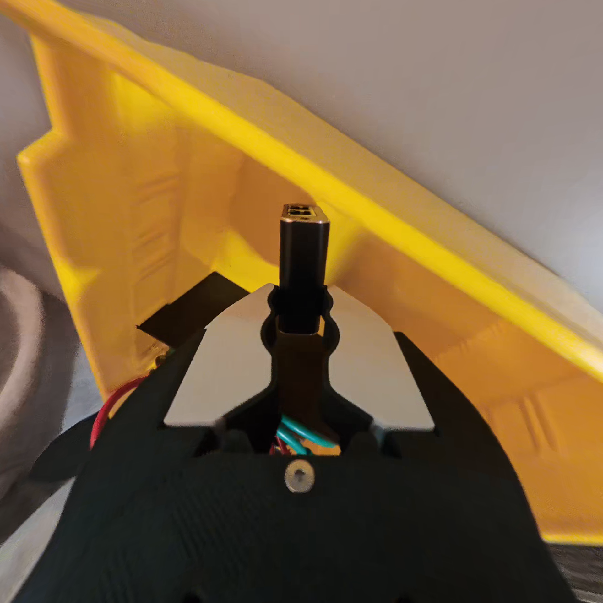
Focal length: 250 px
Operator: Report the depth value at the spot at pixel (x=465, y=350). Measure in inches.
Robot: About 6.7 inches.
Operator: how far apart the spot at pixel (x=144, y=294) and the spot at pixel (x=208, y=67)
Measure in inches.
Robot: About 4.5 inches.
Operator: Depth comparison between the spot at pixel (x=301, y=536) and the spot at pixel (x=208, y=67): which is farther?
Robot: The spot at pixel (x=208, y=67).
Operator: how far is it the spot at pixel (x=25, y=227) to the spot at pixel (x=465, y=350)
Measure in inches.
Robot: About 17.0 inches.
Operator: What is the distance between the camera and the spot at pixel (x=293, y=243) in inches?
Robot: About 4.3 inches.
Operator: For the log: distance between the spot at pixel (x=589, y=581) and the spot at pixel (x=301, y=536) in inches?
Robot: About 152.9 inches.
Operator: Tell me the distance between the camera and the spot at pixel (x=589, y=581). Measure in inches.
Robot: About 82.5 inches.
